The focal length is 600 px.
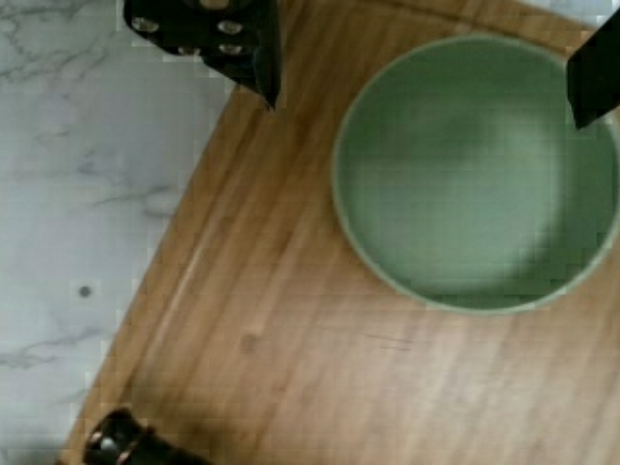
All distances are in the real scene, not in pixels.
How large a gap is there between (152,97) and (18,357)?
0.527 ft

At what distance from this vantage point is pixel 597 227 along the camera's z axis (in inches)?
9.48

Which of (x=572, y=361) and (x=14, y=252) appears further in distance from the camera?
(x=14, y=252)

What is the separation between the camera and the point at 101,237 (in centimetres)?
32.9

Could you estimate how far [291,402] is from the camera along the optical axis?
0.290 meters

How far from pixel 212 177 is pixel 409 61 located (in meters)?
0.116

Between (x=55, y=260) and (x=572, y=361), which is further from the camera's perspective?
(x=55, y=260)

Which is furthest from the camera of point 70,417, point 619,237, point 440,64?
point 70,417

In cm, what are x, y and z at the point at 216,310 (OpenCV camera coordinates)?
(-4.7, 3.9, 29.9)

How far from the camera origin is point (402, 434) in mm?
281

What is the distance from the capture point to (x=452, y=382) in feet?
0.921

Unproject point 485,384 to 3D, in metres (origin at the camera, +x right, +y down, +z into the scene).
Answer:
(0.081, 0.070, 0.279)

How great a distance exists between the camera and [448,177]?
288 millimetres

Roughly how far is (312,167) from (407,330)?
9.3 centimetres

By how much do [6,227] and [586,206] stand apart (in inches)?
11.80

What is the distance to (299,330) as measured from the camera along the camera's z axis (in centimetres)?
29.3

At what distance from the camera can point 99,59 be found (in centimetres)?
34.2

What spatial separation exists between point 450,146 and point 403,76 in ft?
0.156

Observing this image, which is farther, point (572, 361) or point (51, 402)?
point (51, 402)

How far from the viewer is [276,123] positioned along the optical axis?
1.004 feet

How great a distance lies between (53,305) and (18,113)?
0.113m

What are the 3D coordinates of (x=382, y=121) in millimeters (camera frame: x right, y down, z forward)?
(34, -52, 281)

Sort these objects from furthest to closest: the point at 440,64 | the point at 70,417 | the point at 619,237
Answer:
the point at 70,417 > the point at 619,237 > the point at 440,64
